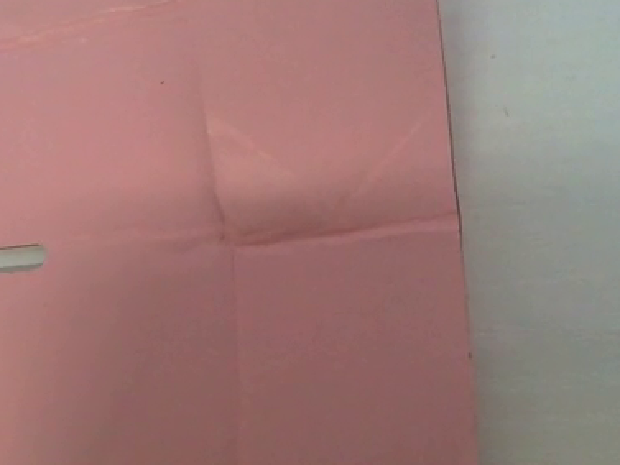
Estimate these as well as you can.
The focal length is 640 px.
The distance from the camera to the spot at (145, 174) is 10.5 centimeters.
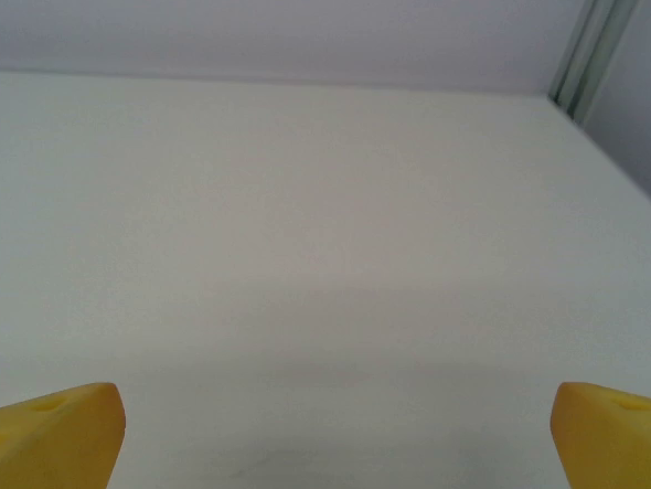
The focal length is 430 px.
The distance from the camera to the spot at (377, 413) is 19.2 centimeters.
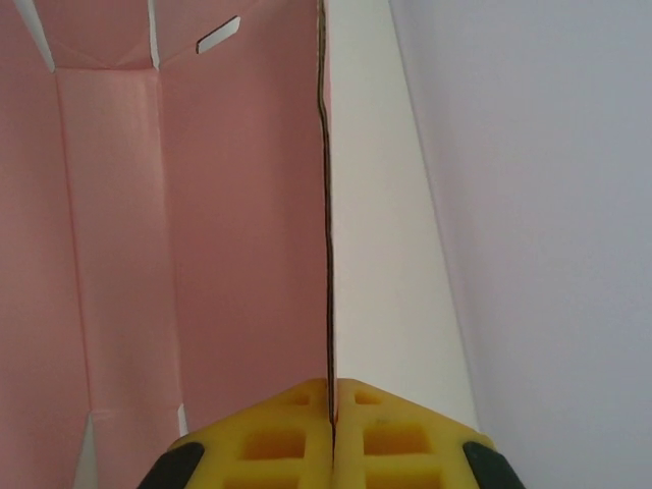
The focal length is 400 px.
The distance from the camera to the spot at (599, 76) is 43.4 centimeters.
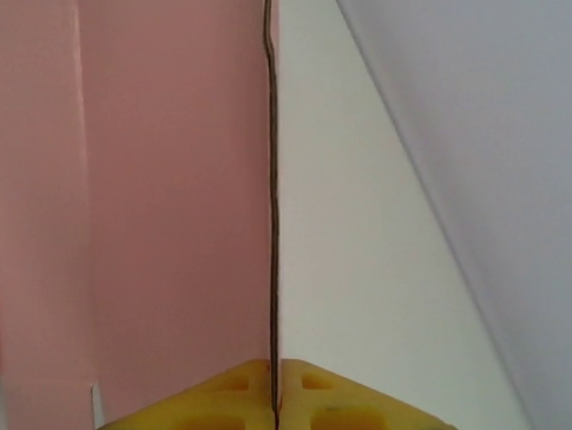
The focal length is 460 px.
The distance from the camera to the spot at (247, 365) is 8.7 centimeters.
